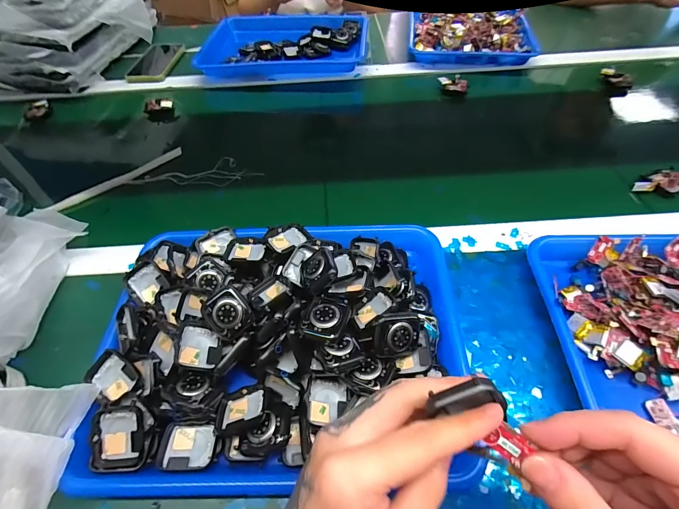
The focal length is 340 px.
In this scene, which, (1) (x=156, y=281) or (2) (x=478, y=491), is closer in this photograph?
(2) (x=478, y=491)

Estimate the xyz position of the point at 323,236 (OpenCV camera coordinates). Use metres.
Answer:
(-0.018, -0.020, 0.376)

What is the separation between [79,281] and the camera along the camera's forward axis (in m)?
0.38

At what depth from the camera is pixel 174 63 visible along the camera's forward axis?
71.6 cm

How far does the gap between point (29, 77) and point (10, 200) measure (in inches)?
18.55

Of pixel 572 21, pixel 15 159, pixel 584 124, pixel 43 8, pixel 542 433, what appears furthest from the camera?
pixel 584 124

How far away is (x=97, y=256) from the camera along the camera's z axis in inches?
17.46

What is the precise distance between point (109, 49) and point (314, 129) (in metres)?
0.51

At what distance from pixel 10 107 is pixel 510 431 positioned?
1054mm

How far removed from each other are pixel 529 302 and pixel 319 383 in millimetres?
239

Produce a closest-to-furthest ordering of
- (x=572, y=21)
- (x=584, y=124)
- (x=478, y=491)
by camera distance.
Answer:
(x=478, y=491)
(x=572, y=21)
(x=584, y=124)

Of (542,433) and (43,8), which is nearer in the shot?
(542,433)

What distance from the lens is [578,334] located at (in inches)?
12.59

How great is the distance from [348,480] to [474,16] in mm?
899

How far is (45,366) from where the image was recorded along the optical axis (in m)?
0.35

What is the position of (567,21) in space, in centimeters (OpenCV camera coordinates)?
(62.3, -63.8, 93.0)

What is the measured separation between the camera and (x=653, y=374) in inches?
11.74

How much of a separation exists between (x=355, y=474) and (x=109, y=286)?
365 millimetres

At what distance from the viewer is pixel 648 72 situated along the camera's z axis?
31.55 inches

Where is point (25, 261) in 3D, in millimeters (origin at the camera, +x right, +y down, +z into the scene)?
(-320, 7, 345)

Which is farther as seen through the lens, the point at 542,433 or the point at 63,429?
the point at 63,429

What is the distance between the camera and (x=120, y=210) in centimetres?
50.0

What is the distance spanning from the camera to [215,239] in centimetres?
37.8
